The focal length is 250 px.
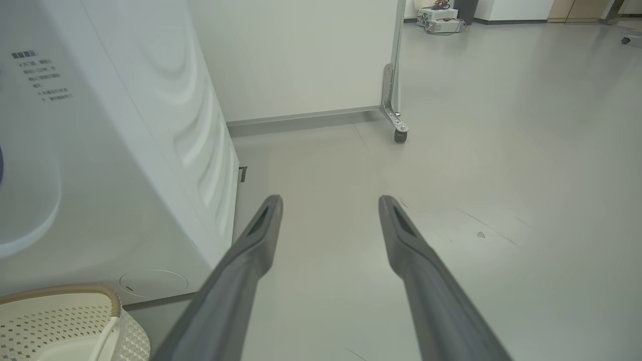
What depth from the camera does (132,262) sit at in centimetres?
37.5

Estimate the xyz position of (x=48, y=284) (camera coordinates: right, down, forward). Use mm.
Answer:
(-433, 169, 367)

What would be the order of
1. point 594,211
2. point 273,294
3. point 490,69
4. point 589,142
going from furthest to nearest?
point 490,69 → point 589,142 → point 594,211 → point 273,294

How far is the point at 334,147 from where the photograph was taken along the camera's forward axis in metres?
0.881

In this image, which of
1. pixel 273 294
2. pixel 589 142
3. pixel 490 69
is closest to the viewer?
pixel 273 294

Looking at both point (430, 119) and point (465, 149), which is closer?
point (465, 149)

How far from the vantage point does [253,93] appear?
84.7 cm

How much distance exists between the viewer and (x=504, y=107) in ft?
3.445

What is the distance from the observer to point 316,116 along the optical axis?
1.053m

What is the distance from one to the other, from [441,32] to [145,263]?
8.802 ft

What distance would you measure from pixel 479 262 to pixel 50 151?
28.16 inches

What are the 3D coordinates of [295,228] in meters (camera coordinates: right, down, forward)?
(-0.060, 0.126, 0.616)

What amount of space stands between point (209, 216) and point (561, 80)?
1751 mm

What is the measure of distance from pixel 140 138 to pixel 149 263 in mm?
222

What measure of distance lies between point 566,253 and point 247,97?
3.196 feet

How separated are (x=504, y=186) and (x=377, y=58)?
0.559m

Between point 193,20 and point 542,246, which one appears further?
point 193,20

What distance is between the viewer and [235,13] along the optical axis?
0.683m

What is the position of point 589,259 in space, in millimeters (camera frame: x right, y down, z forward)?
(589, 178, 505)

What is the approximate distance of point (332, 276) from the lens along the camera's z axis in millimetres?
515

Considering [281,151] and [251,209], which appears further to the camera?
[281,151]

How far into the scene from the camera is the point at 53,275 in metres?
0.356

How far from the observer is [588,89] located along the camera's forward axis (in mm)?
1143
